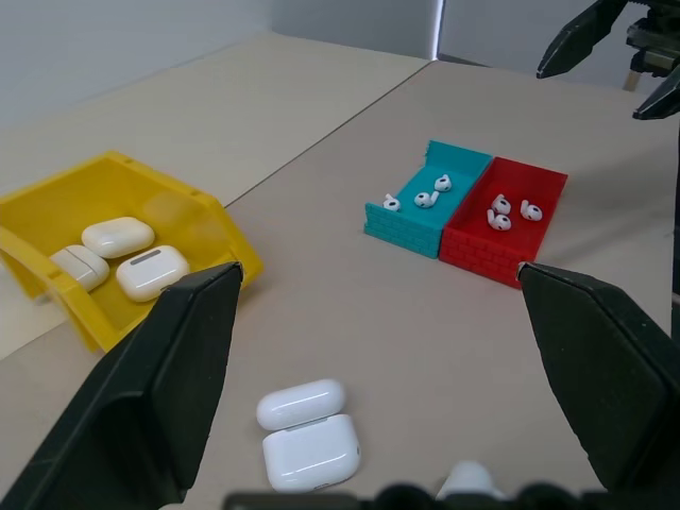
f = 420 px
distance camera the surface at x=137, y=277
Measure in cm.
29.7 centimeters
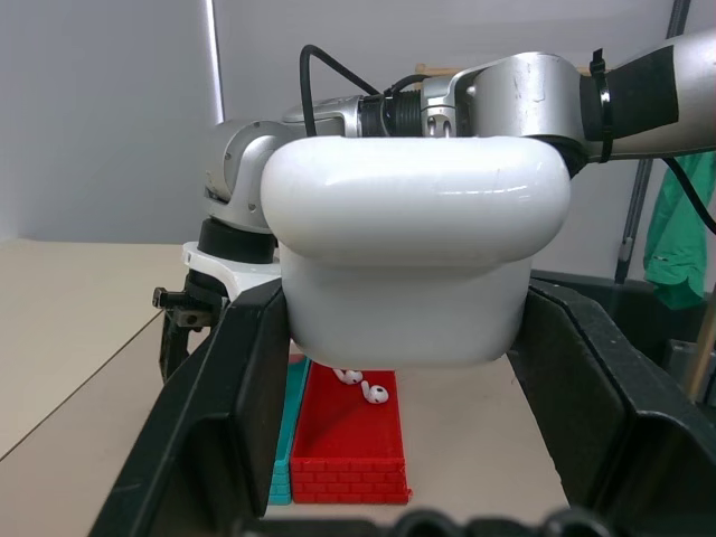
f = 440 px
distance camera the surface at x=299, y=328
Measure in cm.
9.2 centimeters
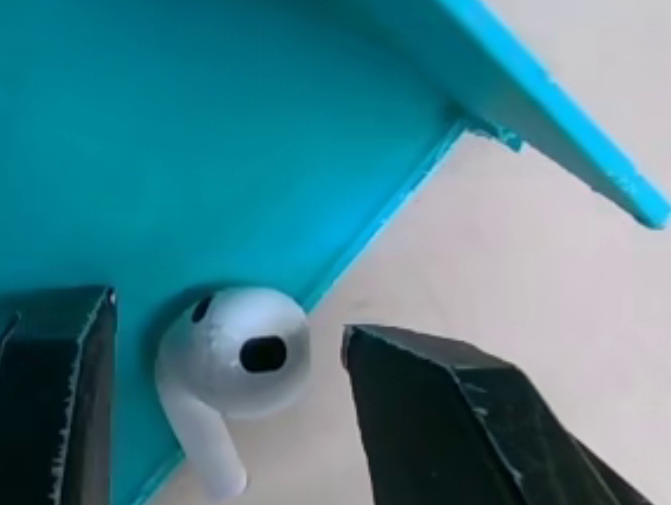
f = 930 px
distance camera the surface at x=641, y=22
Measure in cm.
11.7 centimeters
